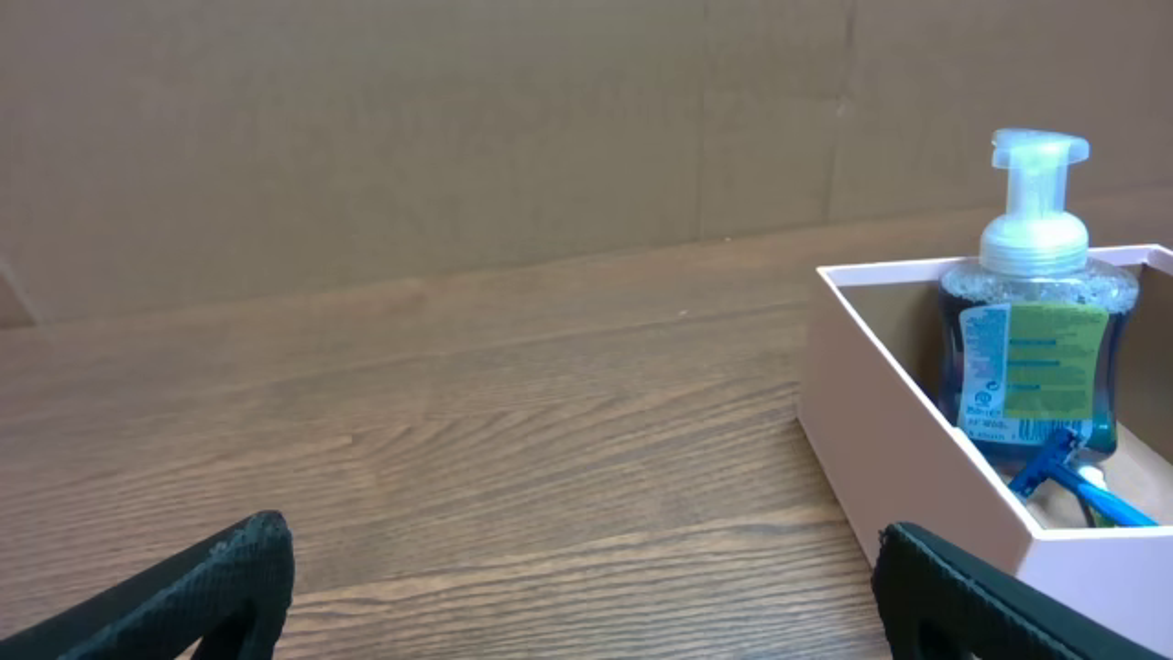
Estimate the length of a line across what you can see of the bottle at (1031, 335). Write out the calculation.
Real size ≈ 15.9 cm
Opposite edges: (1013, 462), (1061, 134)
Size in the image = √((1061 − 1013)² + (462 − 134)²) = 331 px
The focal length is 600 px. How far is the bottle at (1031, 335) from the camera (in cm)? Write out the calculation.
Depth = focal length × real size ÷ size in the image = 600 × 15.9 ÷ 331 = 28.8 cm
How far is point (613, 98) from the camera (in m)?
0.555
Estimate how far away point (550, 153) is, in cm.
57.1
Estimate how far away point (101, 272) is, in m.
0.557
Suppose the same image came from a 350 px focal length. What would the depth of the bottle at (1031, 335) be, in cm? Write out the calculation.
Depth = focal length × real size ÷ size in the image = 350 × 15.9 ÷ 331 = 16.8 cm
